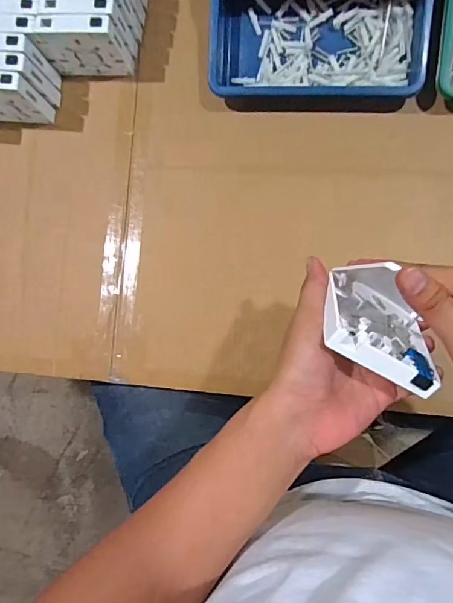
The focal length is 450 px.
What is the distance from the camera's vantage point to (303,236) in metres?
0.60

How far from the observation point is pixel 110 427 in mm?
583

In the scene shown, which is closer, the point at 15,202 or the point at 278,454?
the point at 278,454

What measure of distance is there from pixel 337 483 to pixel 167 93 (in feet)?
1.61

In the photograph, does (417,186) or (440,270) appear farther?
(417,186)

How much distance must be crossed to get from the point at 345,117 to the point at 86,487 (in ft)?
3.94

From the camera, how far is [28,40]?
504 millimetres

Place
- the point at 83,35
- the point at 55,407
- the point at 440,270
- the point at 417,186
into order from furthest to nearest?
the point at 55,407 > the point at 417,186 > the point at 83,35 > the point at 440,270

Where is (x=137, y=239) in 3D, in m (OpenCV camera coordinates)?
(-0.111, -0.078, 0.560)

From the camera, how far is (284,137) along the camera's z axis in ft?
1.90

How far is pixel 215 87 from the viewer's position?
1.714 ft

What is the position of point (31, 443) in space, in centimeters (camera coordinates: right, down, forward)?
(-58.3, 42.5, 134.1)

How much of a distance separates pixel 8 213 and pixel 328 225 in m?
0.42

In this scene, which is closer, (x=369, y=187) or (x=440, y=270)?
(x=440, y=270)

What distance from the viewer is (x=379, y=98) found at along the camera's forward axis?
50.9cm

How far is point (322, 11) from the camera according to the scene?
0.52 m

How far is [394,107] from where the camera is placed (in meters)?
0.51

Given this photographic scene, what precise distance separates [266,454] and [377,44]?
1.513 feet

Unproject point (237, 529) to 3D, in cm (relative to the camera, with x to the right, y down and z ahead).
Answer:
(0.7, 16.1, 31.6)

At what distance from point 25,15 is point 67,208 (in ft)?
0.70

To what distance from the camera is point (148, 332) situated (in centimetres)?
54.8

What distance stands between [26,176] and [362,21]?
450 millimetres

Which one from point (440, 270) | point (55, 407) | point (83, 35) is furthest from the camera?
point (55, 407)
